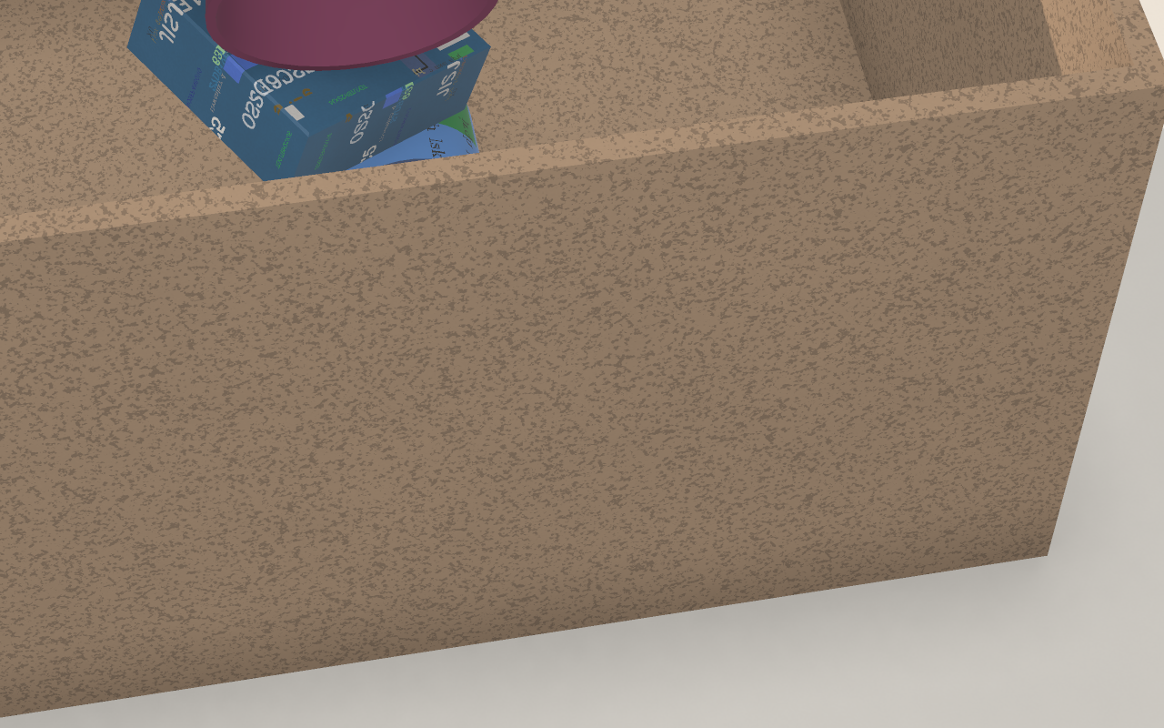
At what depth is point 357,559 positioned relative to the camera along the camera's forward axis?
867 mm

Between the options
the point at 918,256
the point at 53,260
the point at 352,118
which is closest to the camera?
the point at 53,260

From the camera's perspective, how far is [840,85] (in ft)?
3.450

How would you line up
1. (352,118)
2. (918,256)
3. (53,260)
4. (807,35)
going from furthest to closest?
(807,35)
(352,118)
(918,256)
(53,260)

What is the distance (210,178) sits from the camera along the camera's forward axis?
3.347ft

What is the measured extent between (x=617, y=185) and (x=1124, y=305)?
0.302 meters

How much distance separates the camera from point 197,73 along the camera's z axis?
92.6 cm

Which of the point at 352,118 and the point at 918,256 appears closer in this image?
the point at 918,256

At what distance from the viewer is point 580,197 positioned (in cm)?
75.4

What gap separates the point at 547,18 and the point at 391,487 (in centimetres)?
27.9

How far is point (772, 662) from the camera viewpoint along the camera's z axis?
3.004 feet

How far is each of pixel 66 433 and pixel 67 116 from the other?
0.880 ft

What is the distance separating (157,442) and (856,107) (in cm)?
20.6

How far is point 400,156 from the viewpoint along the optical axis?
3.145ft

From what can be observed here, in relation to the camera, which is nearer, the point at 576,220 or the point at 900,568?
the point at 576,220

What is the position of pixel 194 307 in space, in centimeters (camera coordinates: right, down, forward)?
(-9.8, -1.4, 75.9)

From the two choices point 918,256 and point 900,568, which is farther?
point 900,568

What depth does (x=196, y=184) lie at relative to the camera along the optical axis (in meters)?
1.019

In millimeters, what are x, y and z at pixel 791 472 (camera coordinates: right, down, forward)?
(61, 32, 874)

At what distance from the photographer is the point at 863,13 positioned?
1044 mm

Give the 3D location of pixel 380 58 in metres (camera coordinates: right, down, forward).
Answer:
(-0.062, -0.094, 0.922)

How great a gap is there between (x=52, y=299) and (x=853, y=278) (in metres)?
0.212

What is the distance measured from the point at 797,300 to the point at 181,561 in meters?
0.191
